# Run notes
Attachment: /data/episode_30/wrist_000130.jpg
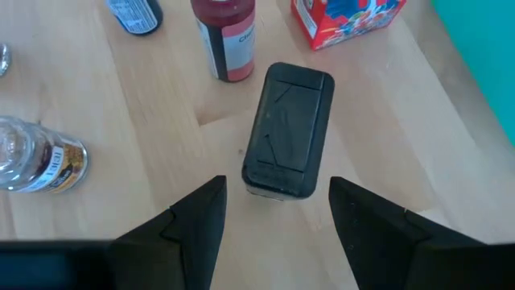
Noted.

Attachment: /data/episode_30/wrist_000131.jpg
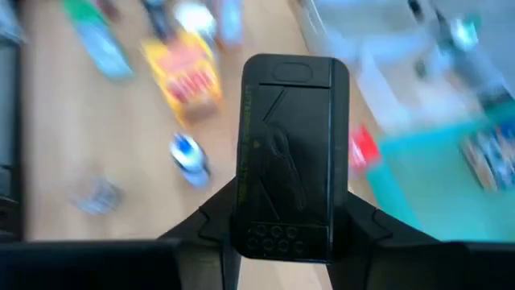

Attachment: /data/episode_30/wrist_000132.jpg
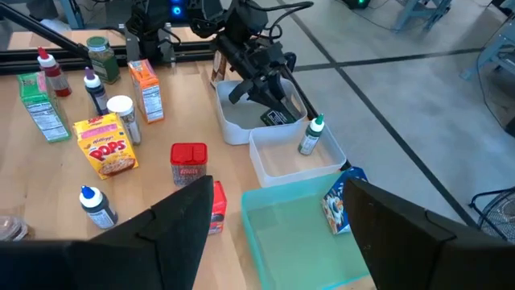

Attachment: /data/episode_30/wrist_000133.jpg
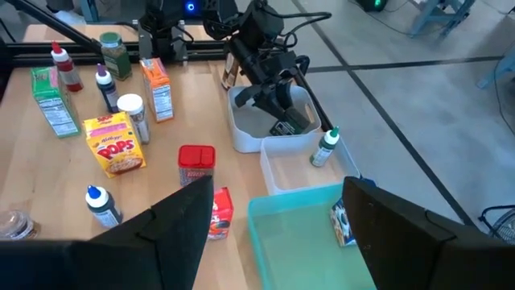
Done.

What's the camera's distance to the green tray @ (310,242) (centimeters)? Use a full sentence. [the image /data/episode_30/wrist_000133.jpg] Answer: Along the camera's viewing axis, the green tray @ (310,242) is 49.3 centimetres out.
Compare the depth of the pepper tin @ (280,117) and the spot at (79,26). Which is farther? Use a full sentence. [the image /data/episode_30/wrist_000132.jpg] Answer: Between the spot at (79,26) and the pepper tin @ (280,117), the one that lies farther from the camera is the spot at (79,26).
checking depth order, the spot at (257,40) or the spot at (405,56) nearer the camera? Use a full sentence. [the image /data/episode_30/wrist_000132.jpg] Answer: In the comparison between the spot at (257,40) and the spot at (405,56), the closer to the camera is the spot at (257,40).
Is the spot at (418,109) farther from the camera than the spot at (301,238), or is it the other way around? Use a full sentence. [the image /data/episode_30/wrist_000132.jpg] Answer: Between the spot at (418,109) and the spot at (301,238), the one lying at greater depth is the spot at (418,109).
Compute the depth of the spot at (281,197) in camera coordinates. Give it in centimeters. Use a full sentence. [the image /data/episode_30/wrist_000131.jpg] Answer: In camera coordinates, the spot at (281,197) has a depth of 6.9 centimetres.
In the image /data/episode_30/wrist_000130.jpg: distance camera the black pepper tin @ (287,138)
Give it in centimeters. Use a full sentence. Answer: The black pepper tin @ (287,138) appears at a camera distance of 10.9 centimetres.
